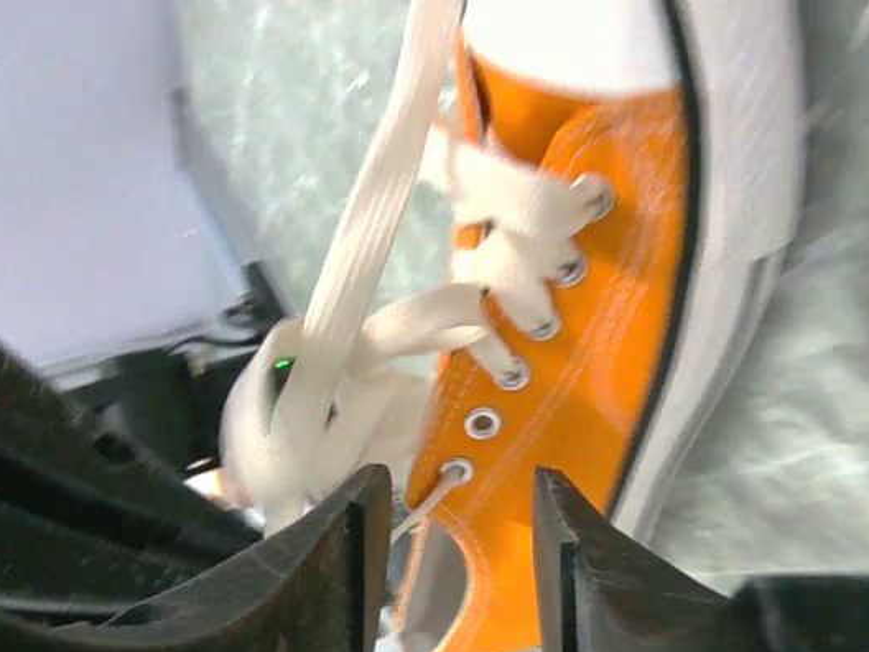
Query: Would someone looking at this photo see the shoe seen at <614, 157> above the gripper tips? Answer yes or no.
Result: Yes.
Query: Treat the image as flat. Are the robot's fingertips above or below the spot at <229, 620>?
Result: Above.
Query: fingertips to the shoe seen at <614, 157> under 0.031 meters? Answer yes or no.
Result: No.
